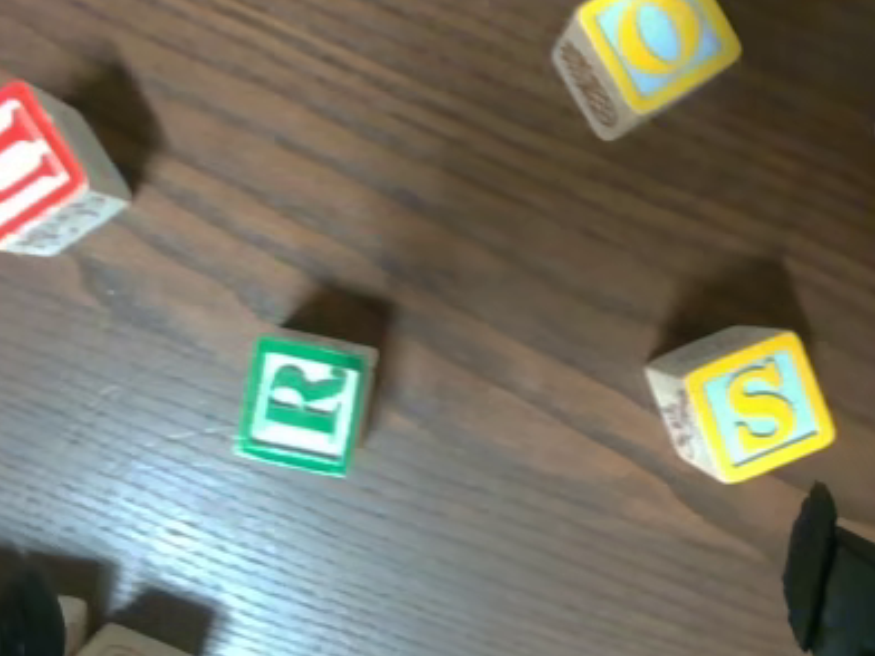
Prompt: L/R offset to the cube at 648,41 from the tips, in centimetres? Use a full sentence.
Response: The off-center distance of the cube at 648,41 from the gripper centerline is 5.5 centimetres right.

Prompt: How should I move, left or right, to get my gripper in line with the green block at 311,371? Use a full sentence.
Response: The side of the gripper that the green block at 311,371 is on is the left.

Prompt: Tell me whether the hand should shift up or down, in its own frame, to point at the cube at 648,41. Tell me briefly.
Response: The gripper should go up.

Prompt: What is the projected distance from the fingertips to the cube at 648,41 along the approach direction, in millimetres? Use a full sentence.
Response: The axial distance from the jaws to the cube at 648,41 is 111 millimetres.

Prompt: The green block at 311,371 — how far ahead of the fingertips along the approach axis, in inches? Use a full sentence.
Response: The gripper's remaining advance to be level with the green block at 311,371 is 3.3 inches.

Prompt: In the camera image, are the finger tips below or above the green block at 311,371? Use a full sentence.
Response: The finger tips appear below the green block at 311,371 in the camera image.

